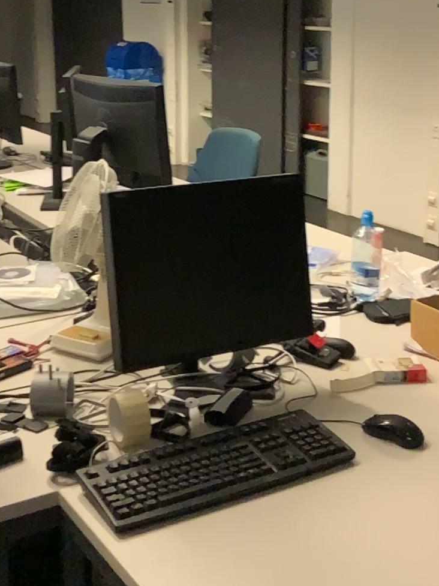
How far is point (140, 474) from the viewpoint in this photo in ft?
5.24

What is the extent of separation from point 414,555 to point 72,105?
2.12m

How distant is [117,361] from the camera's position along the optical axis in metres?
1.92

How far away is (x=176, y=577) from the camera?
4.55 feet

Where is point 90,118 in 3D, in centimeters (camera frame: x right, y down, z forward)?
(-42, -56, 306)

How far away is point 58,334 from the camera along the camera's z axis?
229 centimetres

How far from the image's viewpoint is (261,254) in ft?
6.43

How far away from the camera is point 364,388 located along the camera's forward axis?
2.01 m

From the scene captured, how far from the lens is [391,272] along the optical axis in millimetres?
2749

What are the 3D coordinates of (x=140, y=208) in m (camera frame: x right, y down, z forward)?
(-0.15, -0.16, 1.82)

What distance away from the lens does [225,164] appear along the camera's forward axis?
366 centimetres

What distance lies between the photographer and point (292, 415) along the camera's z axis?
6.09ft

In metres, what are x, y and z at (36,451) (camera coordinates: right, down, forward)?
(-0.33, 0.28, 1.74)
